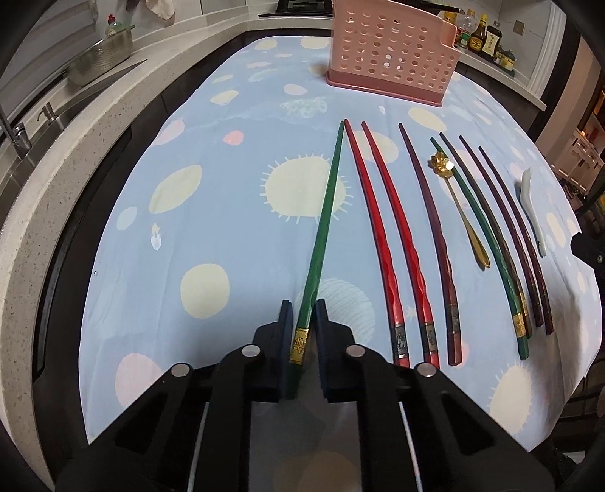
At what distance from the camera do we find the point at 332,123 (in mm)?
213

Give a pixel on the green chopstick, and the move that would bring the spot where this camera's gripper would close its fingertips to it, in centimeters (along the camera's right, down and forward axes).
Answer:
(323, 231), offset (1.4, -4.4, 2.2)

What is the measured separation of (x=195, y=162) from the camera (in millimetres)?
180

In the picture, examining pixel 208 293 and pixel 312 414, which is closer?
pixel 312 414

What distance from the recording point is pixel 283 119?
0.212 m

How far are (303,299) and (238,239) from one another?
2.24 inches

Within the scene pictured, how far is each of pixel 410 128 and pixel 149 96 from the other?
33.8cm

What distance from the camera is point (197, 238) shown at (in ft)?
0.483

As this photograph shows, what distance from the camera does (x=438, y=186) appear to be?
0.179m

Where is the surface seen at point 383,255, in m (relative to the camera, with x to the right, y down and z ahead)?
(0.052, 0.006, 0.143)

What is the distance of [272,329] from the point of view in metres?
0.096

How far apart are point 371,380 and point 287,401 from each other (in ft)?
0.214

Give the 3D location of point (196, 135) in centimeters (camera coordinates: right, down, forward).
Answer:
(-10.6, -11.0, 19.7)

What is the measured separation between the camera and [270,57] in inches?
13.09

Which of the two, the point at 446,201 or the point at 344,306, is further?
the point at 446,201

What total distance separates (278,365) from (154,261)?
0.387ft

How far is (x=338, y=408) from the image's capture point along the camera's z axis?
0.331 ft

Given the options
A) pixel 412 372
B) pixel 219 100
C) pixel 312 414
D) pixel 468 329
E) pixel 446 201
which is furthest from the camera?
pixel 219 100

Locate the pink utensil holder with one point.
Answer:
[391,51]
